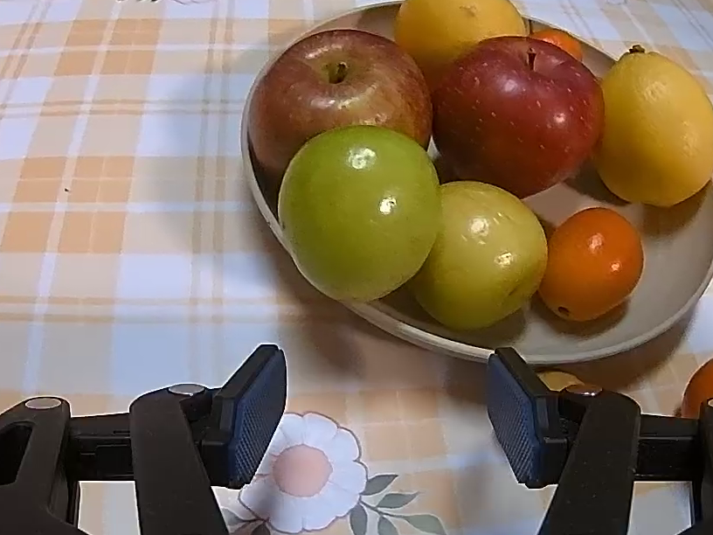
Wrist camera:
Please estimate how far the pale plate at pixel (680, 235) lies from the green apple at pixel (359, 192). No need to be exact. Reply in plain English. The distance separating the pale plate at pixel (680, 235) and the green apple at pixel (359, 192) is roughly 0.15 m.
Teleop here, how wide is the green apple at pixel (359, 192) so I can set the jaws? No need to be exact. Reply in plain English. The green apple at pixel (359, 192) measures 0.04 m across.
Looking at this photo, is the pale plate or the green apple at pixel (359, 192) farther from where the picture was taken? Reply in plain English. Between the pale plate and the green apple at pixel (359, 192), the greater distance from the camera belongs to the pale plate.
